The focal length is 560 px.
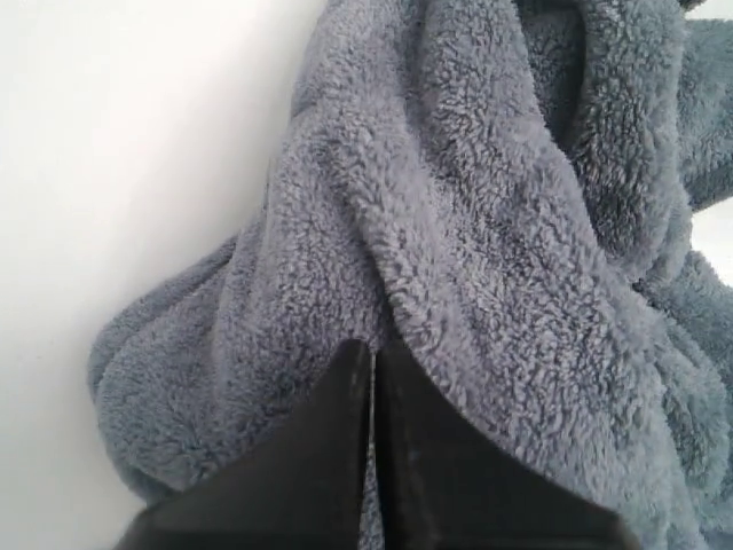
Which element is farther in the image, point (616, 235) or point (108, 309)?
point (108, 309)

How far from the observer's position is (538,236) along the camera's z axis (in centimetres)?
14.7

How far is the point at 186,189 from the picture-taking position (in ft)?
0.828

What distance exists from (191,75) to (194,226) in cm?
7.0

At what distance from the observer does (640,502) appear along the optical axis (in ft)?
0.449

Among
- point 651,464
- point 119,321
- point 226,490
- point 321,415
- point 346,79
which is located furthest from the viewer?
point 119,321

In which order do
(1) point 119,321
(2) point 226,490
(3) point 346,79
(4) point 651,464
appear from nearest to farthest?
1. (2) point 226,490
2. (4) point 651,464
3. (3) point 346,79
4. (1) point 119,321

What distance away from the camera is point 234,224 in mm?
250

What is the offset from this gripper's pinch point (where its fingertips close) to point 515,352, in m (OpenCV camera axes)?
(0.036, -0.009, 0.021)

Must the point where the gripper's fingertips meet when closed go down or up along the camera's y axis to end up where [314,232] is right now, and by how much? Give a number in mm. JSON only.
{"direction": "up", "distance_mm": 39}

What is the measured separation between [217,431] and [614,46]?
15.8cm

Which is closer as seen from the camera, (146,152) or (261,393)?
(261,393)

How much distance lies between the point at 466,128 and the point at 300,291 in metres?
0.063

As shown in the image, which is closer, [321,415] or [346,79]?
[321,415]

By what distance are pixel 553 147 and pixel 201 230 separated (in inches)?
6.22

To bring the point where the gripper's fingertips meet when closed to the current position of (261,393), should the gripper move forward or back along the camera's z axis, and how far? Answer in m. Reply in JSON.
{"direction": "forward", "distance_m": 0.033}

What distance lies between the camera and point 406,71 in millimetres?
175

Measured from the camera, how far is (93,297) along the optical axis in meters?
0.245

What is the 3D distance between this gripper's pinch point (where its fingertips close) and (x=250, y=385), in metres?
0.048

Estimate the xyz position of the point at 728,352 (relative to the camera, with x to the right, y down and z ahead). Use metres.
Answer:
(0.128, 0.035, 0.200)

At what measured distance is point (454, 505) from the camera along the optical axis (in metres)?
0.058

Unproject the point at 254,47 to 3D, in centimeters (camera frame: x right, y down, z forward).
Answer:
(-5.1, -9.4, 26.2)

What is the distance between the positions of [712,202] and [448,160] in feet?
0.434

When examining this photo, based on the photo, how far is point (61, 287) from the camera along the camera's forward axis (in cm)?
24.5

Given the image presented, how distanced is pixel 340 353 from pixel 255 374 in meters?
0.054

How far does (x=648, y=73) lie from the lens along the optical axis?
162 millimetres

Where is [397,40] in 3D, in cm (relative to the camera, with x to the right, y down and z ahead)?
(1.0, -6.7, 17.9)
